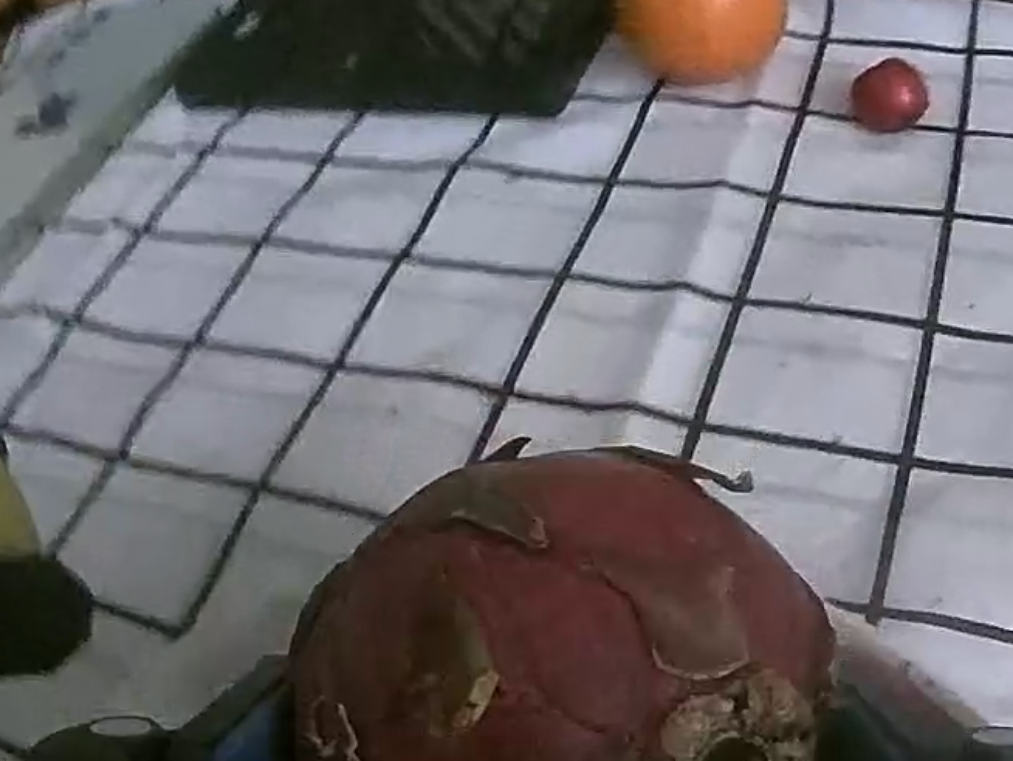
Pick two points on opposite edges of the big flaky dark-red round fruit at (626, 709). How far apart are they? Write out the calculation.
Actual size ≈ 5.7 cm
Edges: (293, 757), (831, 680)
Apparent size = sqrt((831 - 293)^2 + (757 - 680)^2) = 543 px
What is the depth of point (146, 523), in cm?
26.5
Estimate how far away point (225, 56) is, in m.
0.389
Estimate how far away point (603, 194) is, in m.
0.317
